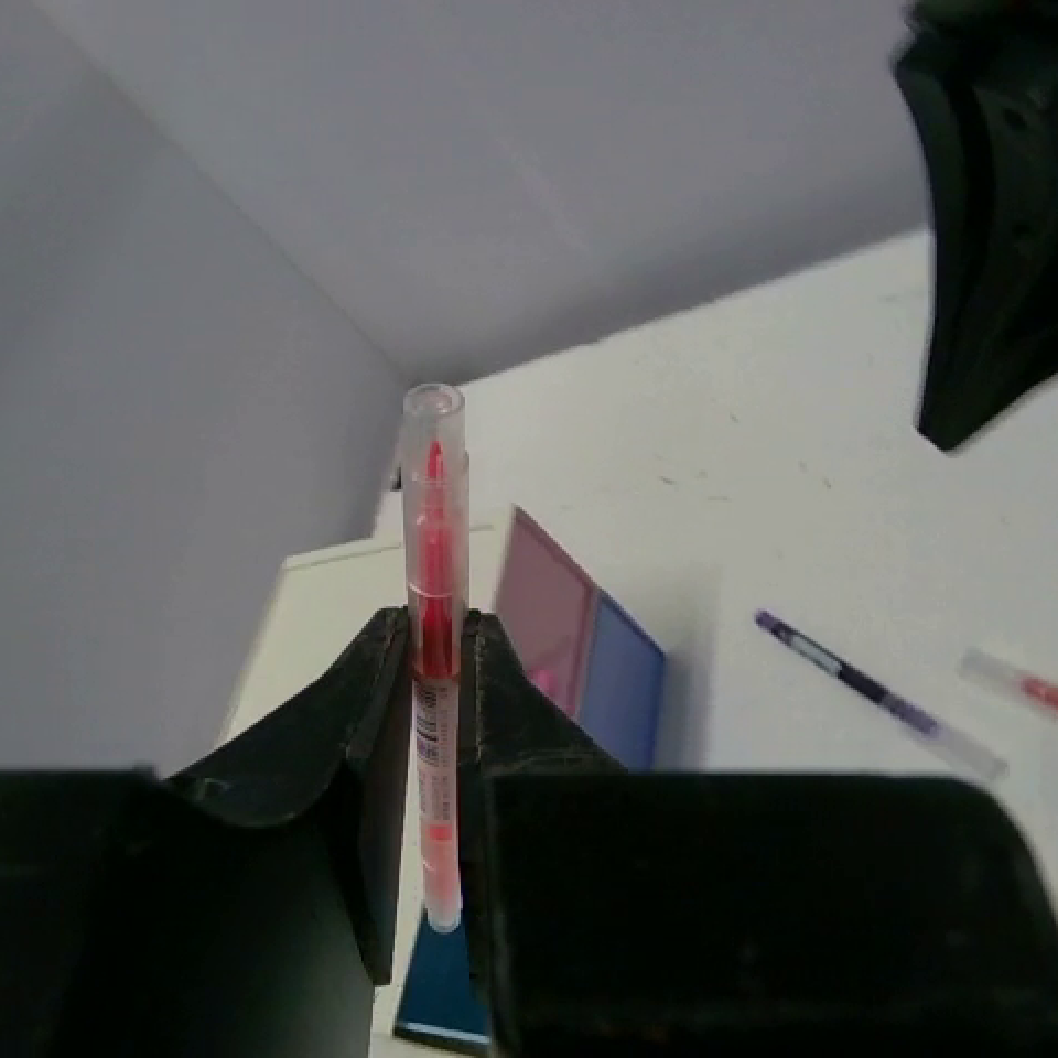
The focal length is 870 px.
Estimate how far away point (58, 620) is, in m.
0.566
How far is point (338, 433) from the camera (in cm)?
79.5
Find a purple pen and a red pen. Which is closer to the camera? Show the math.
Purple pen: at (951, 743), depth ≈ 38.8 cm
Red pen: at (430, 441), depth ≈ 12.6 cm
Depths: 12.6 < 38.8
Closer: red pen
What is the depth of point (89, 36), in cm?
63.6
